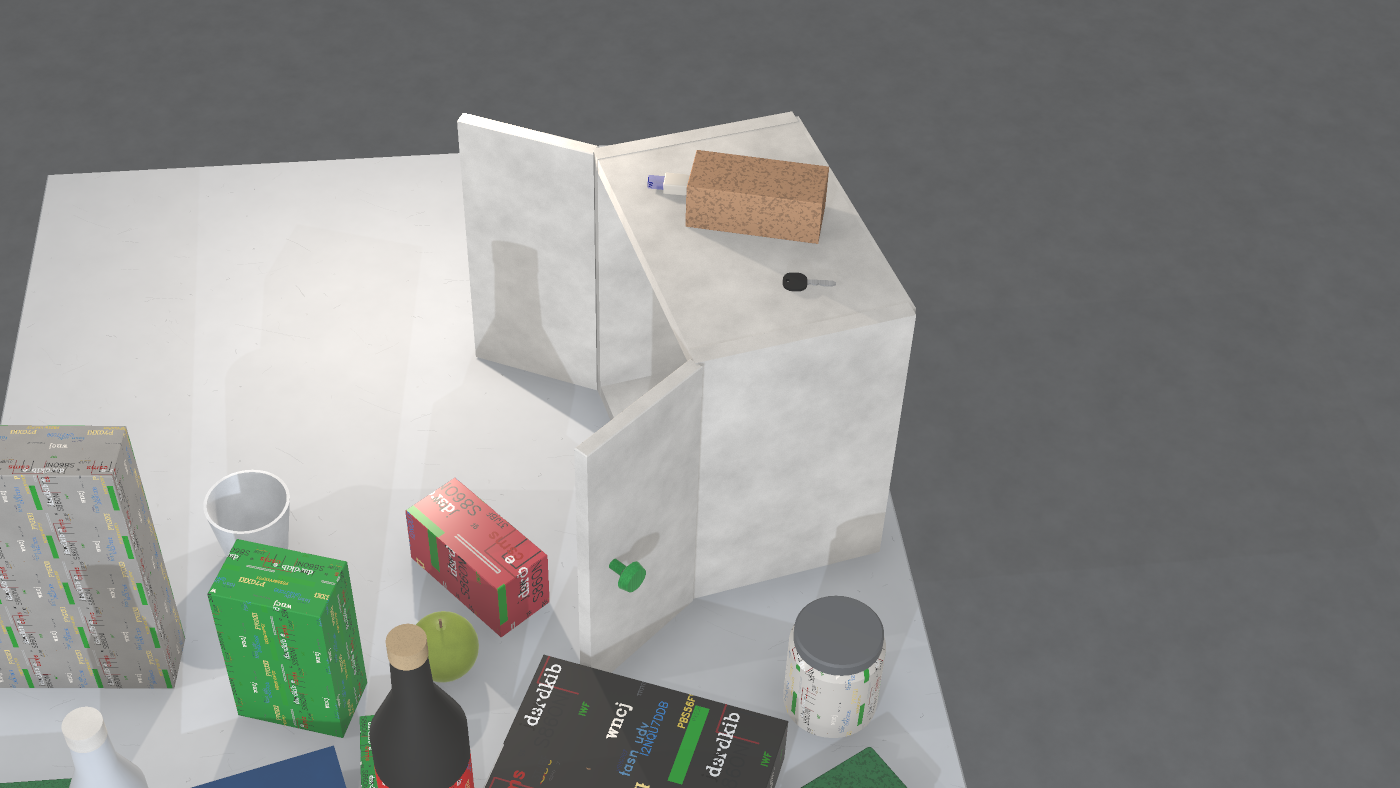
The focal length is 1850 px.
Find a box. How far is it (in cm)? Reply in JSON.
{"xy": [756, 196], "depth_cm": 162.9}
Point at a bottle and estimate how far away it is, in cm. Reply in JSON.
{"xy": [418, 722], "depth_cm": 140.2}
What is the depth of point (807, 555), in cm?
178.8
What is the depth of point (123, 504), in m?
1.51
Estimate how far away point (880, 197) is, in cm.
354.4
